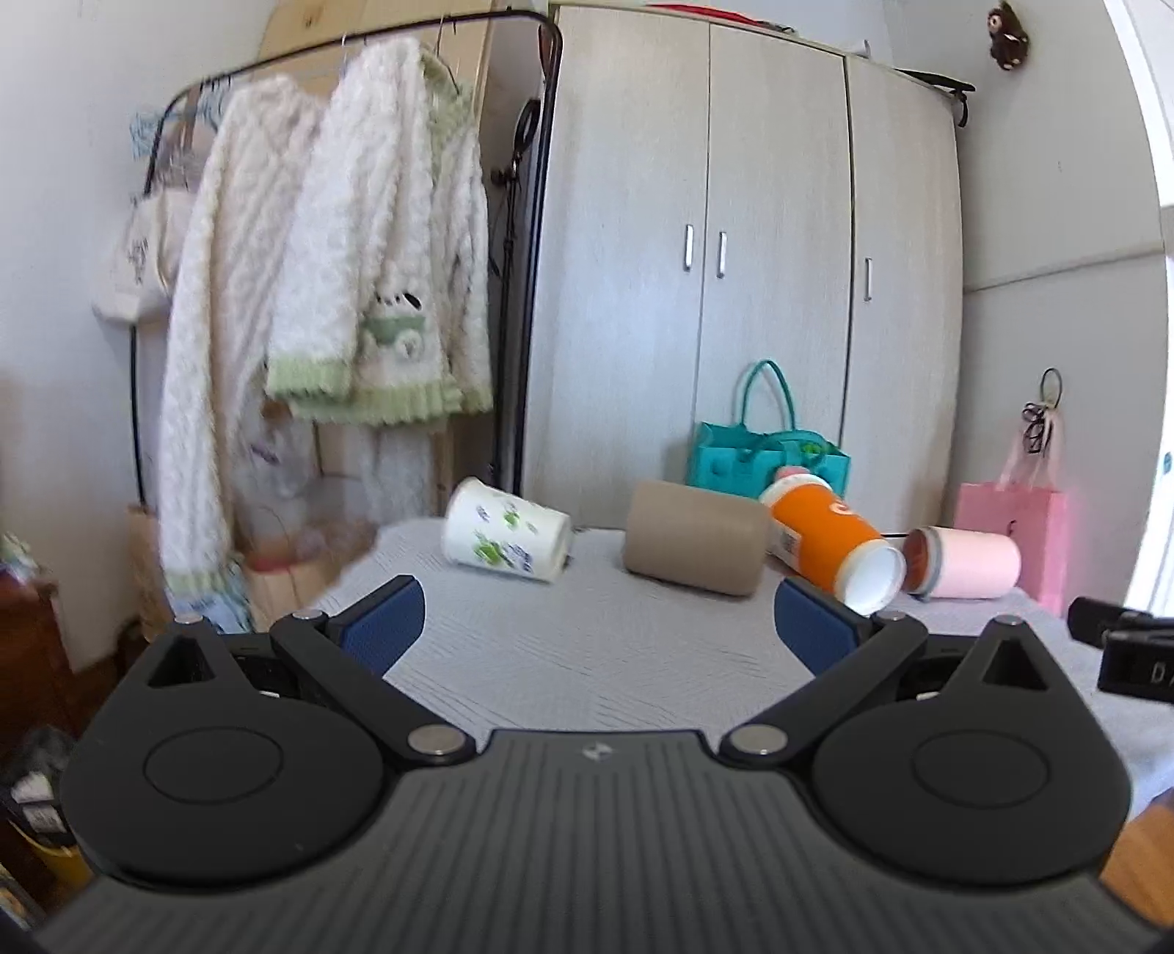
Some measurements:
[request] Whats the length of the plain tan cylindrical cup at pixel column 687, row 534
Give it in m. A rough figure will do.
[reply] It's 0.10 m long.
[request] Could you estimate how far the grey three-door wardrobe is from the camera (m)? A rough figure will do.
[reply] Its depth is about 1.04 m.
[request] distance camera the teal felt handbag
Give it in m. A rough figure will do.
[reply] It's 0.92 m away.
